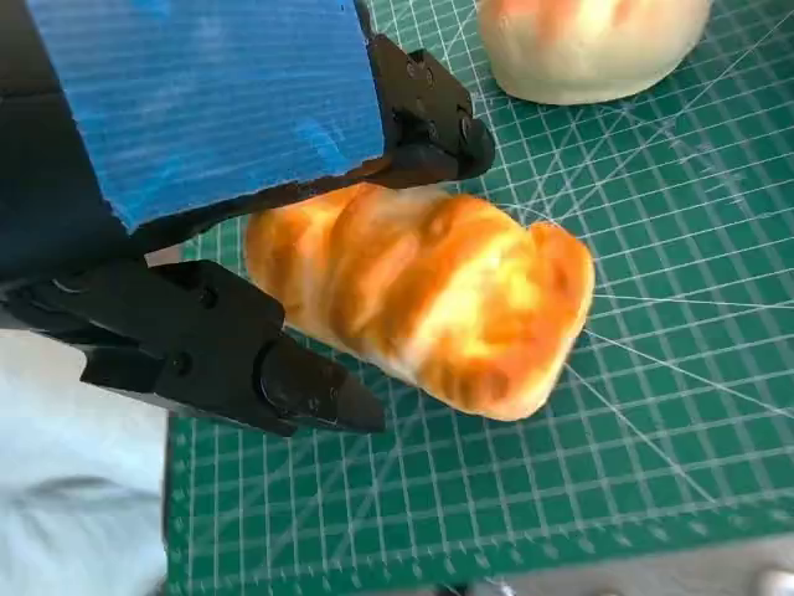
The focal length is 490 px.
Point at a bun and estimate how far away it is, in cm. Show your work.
Position in the image: (583, 42)
Endpoints: (485, 52), (689, 52)
Apparent size = 689 - 485 = 204 px
Actual size ~ 6.8 cm
Distance from the camera = focal length * actual size / apparent size = 490 * 6.8 / 204 = 16.3 cm
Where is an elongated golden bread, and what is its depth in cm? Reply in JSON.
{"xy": [422, 299], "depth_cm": 11.6}
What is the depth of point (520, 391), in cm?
10.9
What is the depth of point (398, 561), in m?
0.141
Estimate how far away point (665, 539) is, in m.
0.125
